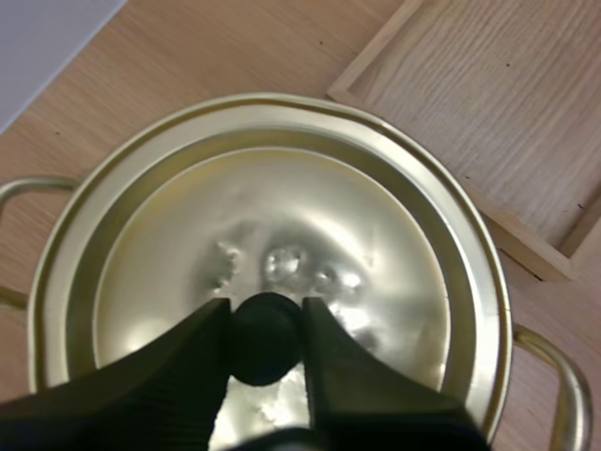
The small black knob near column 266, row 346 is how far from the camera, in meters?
0.113 m
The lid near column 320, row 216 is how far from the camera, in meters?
0.142 m
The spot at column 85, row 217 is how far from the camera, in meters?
0.133 m
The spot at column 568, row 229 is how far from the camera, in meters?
0.201 m
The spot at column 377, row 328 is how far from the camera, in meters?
0.139 m
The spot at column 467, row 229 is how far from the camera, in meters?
0.133 m
